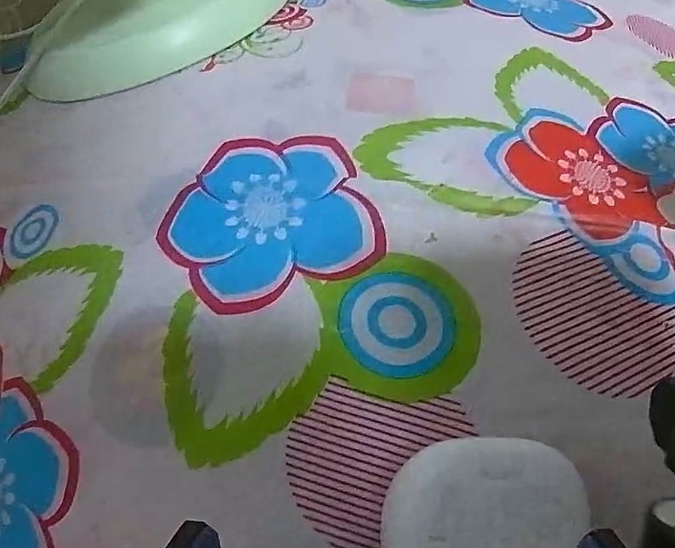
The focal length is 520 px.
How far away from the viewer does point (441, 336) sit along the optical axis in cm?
15.5

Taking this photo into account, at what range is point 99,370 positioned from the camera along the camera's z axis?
0.523 ft

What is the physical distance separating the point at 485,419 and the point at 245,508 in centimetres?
7.3

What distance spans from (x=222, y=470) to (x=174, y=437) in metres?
0.019

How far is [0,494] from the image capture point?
138 mm

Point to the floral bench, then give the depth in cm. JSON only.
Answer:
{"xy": [432, 203], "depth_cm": 18.5}

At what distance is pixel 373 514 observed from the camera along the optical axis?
12.8 centimetres

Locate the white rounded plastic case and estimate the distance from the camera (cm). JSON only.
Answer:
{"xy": [487, 536], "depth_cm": 10.6}

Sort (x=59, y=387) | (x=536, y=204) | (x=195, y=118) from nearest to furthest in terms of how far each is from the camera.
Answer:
(x=59, y=387) → (x=536, y=204) → (x=195, y=118)

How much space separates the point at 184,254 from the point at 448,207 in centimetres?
9.5

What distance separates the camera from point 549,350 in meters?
0.150

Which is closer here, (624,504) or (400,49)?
(624,504)

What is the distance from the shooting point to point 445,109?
214 millimetres

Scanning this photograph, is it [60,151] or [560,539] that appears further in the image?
[60,151]

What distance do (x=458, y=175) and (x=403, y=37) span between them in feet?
0.342

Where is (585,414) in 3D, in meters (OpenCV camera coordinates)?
(0.073, 0.040, 0.138)

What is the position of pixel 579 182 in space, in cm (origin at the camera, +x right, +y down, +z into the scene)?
(9.3, -4.0, 18.9)

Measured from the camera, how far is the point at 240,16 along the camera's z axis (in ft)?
0.857

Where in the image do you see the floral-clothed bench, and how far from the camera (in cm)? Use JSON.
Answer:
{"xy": [304, 76], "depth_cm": 23.5}

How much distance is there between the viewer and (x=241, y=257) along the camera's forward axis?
17.8 centimetres
